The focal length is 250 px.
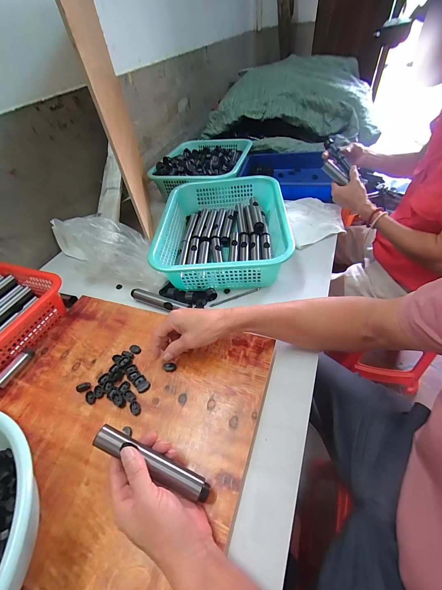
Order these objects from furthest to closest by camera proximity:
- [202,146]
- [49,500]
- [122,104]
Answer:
[202,146] → [122,104] → [49,500]

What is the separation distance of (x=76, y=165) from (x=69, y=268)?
0.973 ft

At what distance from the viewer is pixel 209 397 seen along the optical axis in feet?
1.316

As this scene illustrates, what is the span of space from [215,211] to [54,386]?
593mm

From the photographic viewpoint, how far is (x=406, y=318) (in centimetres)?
31.3

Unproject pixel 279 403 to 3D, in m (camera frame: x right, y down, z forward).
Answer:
(0.088, 0.163, 0.378)

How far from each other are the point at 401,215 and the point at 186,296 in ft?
2.124

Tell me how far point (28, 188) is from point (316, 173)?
0.890m

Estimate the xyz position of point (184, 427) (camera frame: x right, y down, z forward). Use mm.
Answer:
(-54, 196, 376)

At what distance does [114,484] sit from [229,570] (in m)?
0.148

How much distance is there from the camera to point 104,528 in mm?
308

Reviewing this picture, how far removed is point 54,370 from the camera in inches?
18.32

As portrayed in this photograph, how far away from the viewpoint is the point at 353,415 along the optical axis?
1.740 feet

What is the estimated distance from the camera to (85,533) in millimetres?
307

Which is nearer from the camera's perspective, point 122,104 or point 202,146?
point 122,104

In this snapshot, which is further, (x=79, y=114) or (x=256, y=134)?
(x=256, y=134)

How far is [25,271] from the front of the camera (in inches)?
21.93

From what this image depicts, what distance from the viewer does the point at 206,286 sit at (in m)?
0.560

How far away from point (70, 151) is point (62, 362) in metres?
0.580

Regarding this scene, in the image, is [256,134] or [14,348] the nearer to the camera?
[14,348]

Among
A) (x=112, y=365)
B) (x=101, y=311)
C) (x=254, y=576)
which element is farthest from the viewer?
(x=101, y=311)

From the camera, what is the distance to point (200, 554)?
25.0 cm

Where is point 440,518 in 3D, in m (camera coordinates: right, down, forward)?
(0.250, 0.255, 0.289)
